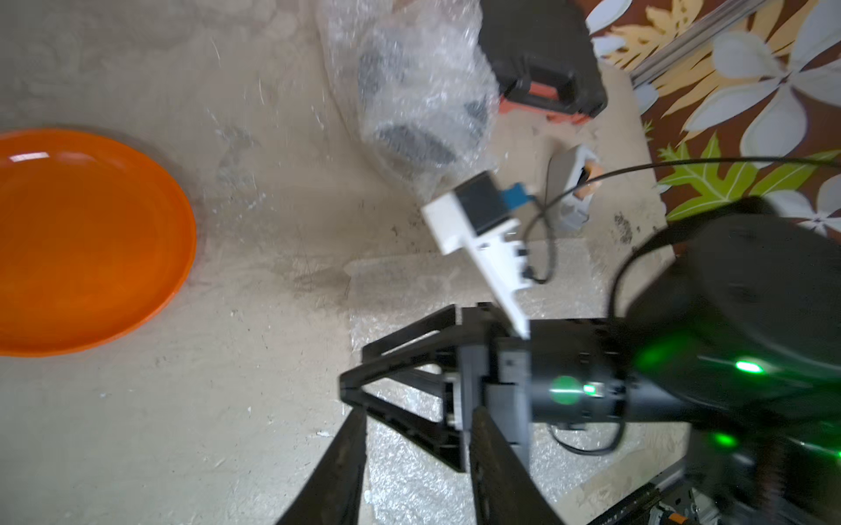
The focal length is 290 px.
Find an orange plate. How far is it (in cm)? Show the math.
Pixel: (86, 241)
Endpoints: (98, 135), (98, 346)
Apparent size = 346 - 135 = 211 px
True size ≈ 14.8 cm
Depth = focal length * true size / apparent size = 290 * 14.8 / 211 = 20.3 cm
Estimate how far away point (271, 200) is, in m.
0.283
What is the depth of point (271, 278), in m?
0.271
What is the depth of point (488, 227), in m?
0.168
